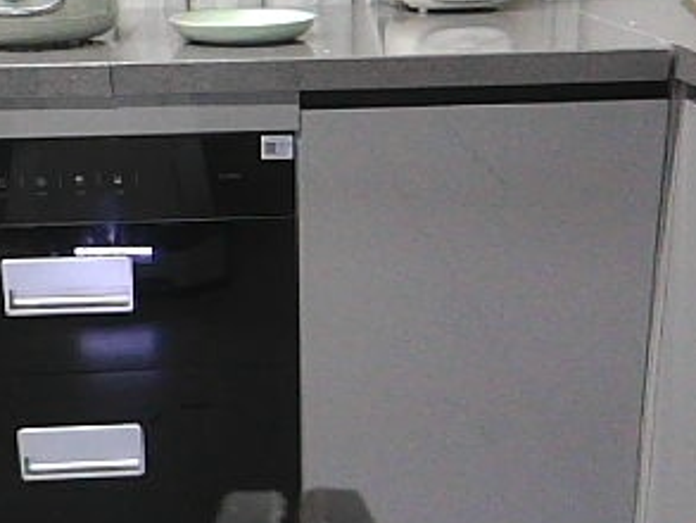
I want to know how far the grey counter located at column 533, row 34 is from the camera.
Somewhere near 5.2 feet.
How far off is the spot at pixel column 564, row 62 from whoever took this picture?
Its depth is about 4.7 feet.
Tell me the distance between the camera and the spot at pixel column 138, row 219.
Close to 4.8 feet.
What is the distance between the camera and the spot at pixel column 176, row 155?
About 4.8 feet.
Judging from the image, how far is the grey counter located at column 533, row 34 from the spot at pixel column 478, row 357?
It's about 1.4 feet.
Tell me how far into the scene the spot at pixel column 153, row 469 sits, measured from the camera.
About 5.2 feet.
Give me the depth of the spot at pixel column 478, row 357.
5.1 feet, roughly.
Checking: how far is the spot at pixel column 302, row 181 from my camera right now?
I'd say 4.8 feet.
